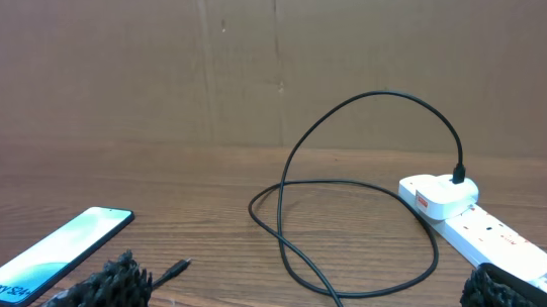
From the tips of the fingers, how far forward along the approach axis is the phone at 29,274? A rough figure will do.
192 millimetres.
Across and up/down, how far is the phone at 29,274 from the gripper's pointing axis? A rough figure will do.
Left 305 millimetres, down 185 millimetres.
